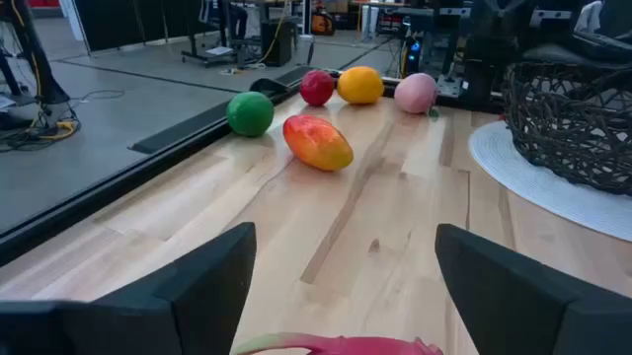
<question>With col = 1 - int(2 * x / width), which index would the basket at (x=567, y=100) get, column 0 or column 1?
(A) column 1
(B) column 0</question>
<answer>(B)</answer>
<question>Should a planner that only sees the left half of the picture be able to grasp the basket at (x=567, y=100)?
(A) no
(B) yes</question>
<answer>(A)</answer>
